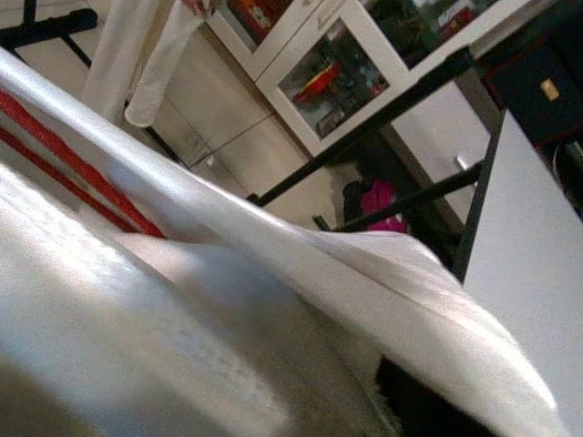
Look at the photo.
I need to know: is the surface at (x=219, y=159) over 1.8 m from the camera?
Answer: no
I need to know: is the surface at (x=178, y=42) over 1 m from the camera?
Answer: no
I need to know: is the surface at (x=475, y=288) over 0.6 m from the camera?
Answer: no
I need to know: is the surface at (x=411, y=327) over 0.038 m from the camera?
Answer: yes
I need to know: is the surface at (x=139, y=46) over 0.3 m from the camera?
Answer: yes
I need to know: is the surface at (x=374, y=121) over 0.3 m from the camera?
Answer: yes
